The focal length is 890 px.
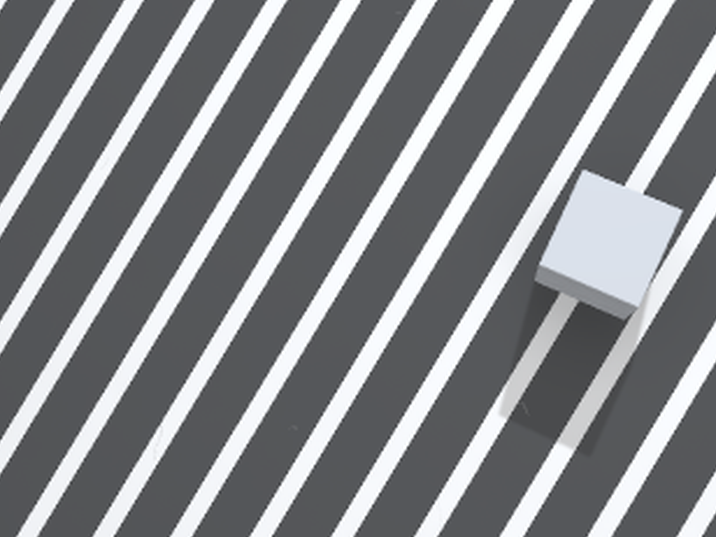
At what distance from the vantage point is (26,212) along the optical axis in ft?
1.402

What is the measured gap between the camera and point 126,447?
1.315 feet

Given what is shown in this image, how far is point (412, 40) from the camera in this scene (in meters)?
0.412

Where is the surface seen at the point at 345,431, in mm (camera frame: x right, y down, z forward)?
(-6, 71, 387)

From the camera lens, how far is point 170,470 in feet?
1.299

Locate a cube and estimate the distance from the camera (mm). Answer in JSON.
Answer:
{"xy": [607, 245], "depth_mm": 342}

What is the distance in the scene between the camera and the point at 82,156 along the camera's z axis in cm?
42.7

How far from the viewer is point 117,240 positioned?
0.418 metres

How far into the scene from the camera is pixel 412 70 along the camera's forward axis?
1.343ft

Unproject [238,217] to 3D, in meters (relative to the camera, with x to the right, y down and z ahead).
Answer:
(-0.055, -0.023, 0.411)

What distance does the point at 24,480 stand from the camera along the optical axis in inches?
15.97
